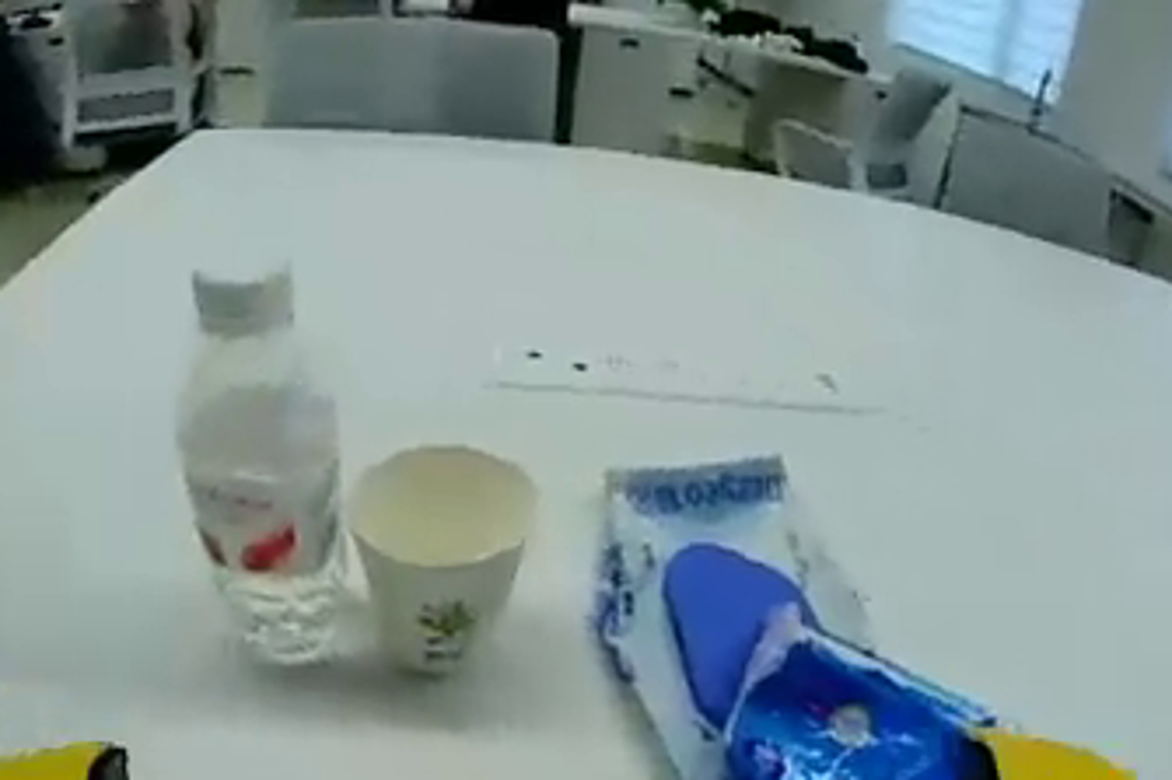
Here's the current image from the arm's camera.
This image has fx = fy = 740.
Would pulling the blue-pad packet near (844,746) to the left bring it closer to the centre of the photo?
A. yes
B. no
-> A
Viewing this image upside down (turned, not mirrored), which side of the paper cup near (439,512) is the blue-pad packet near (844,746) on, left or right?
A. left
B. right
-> A
